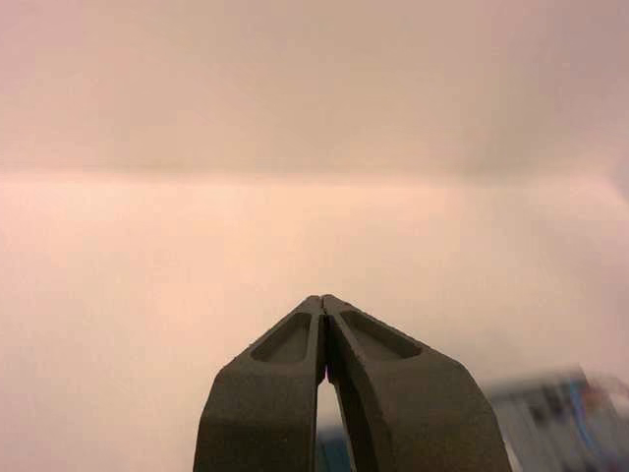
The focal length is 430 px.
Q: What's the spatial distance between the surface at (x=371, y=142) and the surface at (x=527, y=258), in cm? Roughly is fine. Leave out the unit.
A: 28
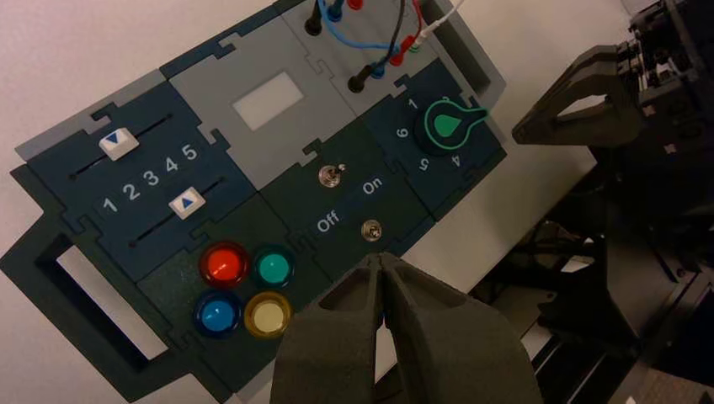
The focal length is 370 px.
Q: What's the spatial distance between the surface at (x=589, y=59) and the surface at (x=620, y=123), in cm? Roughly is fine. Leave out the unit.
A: 5
